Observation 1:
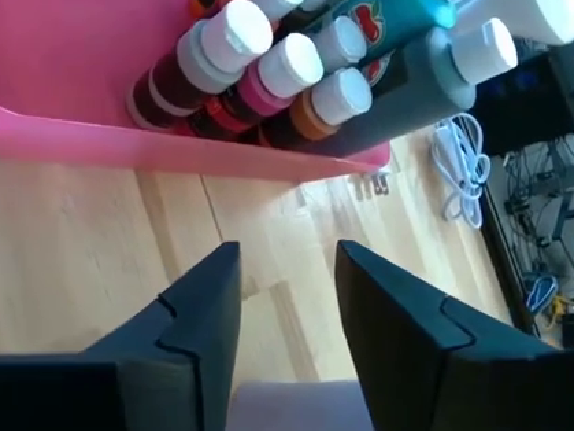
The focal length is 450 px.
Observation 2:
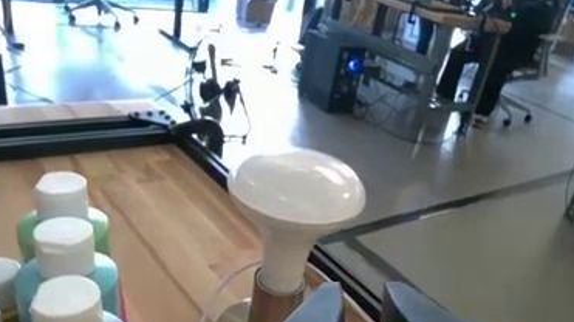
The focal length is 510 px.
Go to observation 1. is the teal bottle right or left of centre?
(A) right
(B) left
A
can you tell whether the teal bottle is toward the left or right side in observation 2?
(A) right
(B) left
B
